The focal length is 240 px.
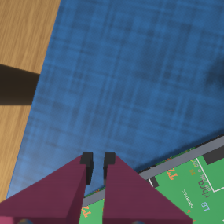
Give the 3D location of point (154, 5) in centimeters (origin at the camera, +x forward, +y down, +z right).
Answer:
(20.2, -9.3, 3.7)

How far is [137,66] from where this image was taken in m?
0.207

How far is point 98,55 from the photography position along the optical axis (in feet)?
0.700

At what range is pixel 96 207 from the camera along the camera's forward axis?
181 mm

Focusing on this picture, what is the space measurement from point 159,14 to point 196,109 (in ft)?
0.285

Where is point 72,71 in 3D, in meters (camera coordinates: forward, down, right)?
(0.218, -0.037, -0.036)

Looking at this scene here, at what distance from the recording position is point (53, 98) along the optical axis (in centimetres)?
22.3

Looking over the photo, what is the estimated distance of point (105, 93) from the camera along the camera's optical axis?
213 millimetres

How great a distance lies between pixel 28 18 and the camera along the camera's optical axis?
3.120ft

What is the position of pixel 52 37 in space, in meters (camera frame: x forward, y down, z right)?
(0.221, -0.070, -0.056)

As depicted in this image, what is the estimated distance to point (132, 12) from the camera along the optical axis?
0.206m

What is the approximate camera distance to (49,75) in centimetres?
22.3

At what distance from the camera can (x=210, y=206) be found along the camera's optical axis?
0.166 m
